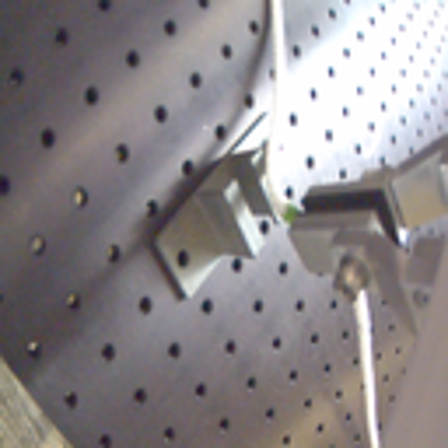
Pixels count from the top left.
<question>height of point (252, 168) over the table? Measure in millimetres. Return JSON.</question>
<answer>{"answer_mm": 27}</answer>
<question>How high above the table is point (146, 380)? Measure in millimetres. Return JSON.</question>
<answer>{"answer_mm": 0}</answer>
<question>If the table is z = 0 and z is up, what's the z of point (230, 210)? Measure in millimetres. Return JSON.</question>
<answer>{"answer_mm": 27}</answer>
